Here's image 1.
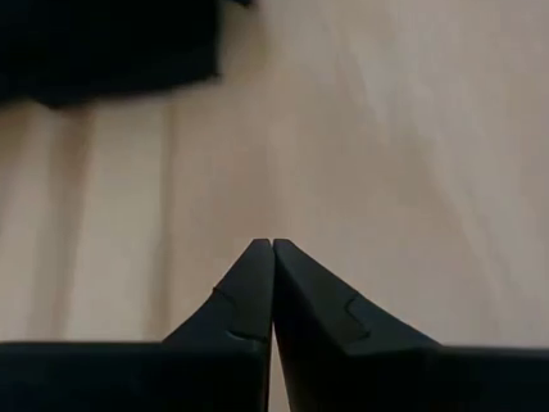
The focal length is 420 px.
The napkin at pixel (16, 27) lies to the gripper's left.
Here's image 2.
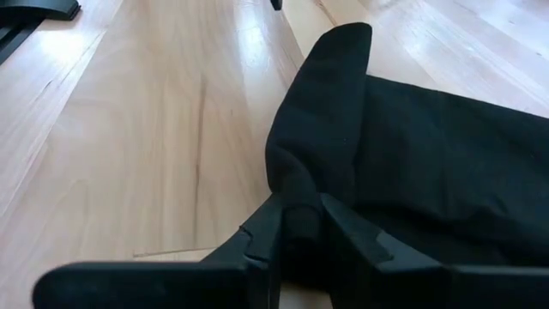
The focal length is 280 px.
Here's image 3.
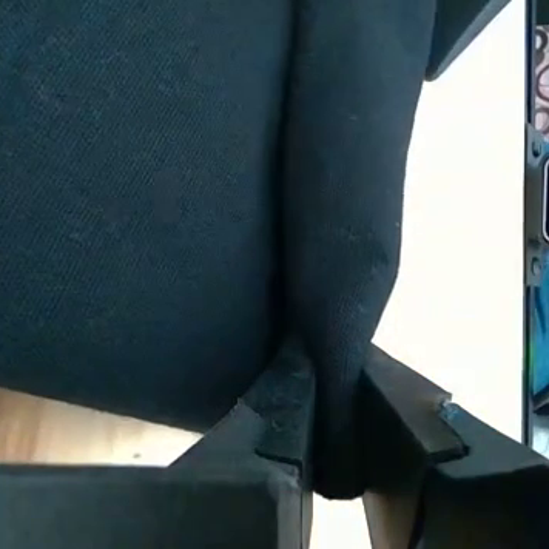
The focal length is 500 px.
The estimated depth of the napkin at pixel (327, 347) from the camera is 9.5cm.
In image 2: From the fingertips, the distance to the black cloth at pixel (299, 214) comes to 2.1cm.
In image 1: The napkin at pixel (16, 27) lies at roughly 21.8cm from the camera.
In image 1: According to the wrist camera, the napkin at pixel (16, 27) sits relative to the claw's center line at 5.7cm up.
